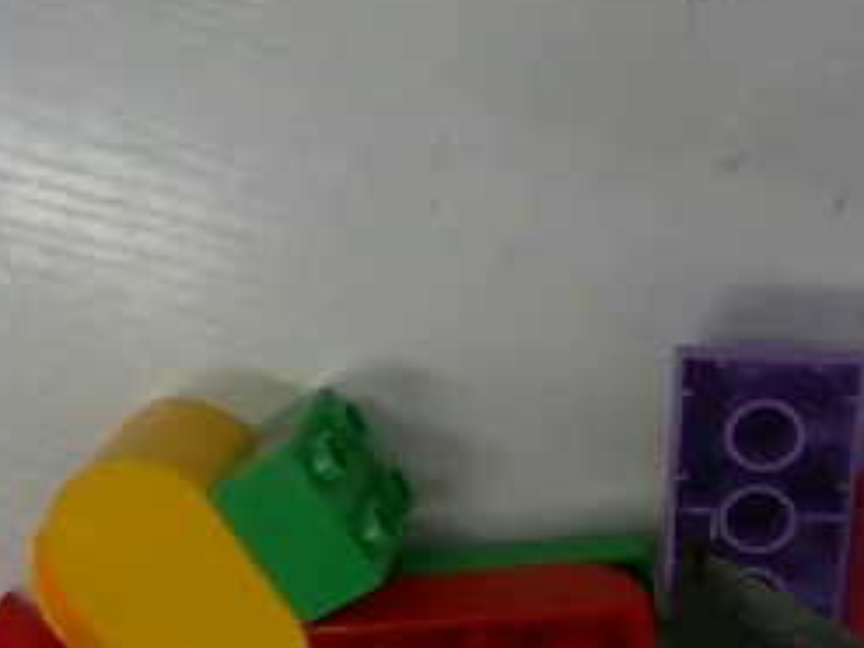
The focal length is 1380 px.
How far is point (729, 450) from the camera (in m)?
0.239
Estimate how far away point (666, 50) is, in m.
0.237
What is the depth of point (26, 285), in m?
0.282
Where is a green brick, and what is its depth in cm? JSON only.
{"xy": [316, 509], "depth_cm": 25.1}
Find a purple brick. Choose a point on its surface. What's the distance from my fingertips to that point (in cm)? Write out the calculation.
Where the fingertips would meet: pixel (268, 586), depth ≈ 14.9 cm
Purple brick: pixel (760, 415), depth ≈ 23.8 cm
Ahead = object depth − fingertip depth = 23.8 − 14.9 = 8.9 cm
Right of the fingertips ≈ 8.2 cm
Down from the fingertips ≈ -1.9 cm
Straight-line distance = √(ahead² + right² + down²) = √(8.9² + 8.2² + (-1.9)²) = 12.2 cm
